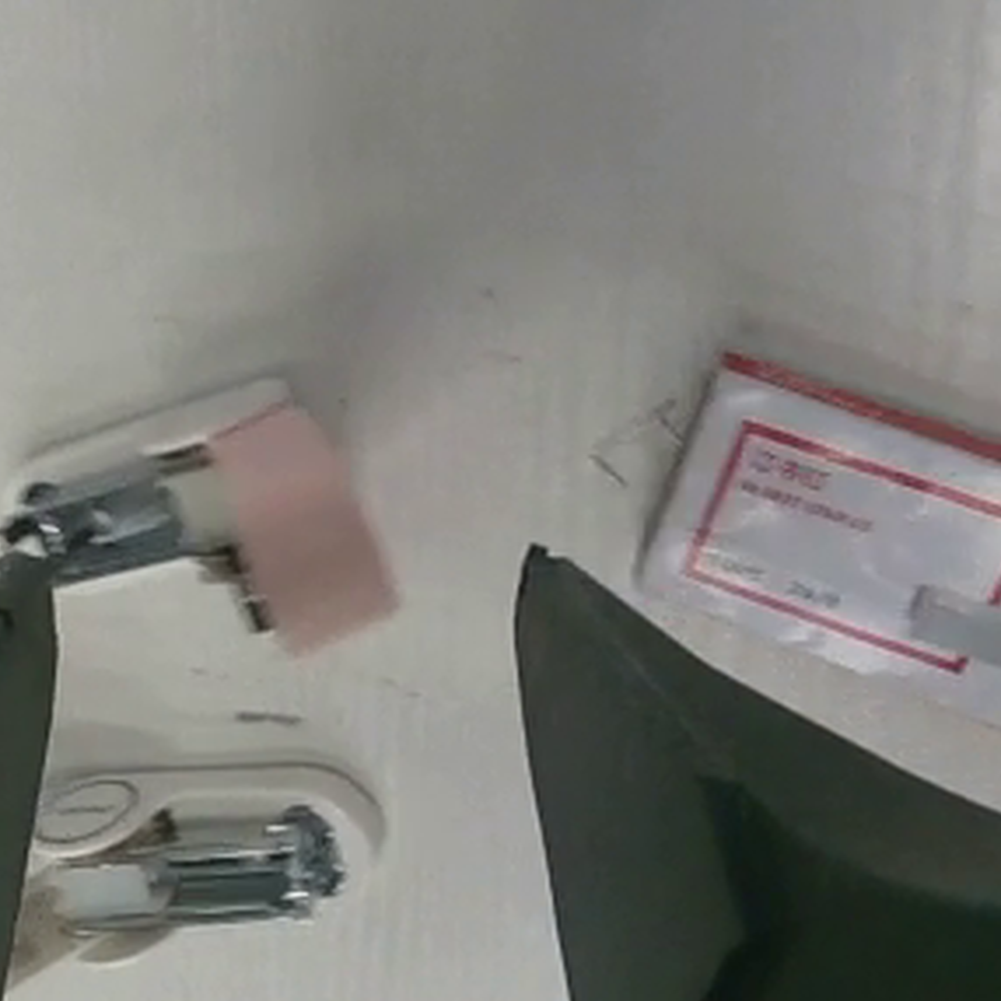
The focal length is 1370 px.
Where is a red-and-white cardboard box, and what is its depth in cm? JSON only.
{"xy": [890, 540], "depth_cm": 19.3}
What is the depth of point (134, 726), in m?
0.27
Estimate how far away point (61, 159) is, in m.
0.23
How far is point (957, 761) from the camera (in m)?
0.21
